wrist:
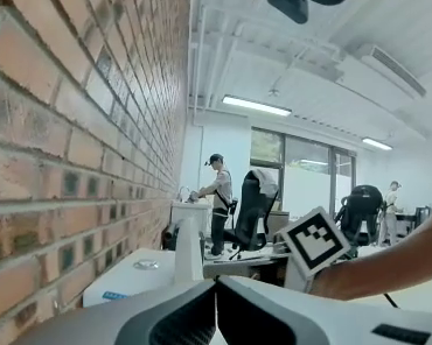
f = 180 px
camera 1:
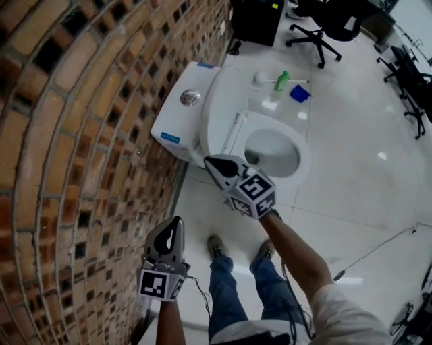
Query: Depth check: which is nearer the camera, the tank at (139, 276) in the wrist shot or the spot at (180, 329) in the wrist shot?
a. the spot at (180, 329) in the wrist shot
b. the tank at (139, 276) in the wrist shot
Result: a.
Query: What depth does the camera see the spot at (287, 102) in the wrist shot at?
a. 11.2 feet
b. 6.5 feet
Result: a.
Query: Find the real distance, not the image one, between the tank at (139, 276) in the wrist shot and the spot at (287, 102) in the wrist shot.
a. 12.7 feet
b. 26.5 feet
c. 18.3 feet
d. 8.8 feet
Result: a.
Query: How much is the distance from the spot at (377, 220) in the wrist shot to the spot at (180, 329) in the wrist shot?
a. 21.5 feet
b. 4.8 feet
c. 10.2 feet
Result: c.
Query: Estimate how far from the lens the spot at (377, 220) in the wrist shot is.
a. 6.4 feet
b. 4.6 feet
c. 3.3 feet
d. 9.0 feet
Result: a.
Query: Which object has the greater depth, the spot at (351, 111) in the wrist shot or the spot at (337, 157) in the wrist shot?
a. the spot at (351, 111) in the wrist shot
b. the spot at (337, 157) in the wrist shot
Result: b.
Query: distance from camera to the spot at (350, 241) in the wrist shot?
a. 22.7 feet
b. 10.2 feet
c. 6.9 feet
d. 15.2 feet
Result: c.
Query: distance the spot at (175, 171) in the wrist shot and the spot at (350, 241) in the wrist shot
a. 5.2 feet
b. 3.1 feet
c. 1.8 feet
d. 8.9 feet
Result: d.
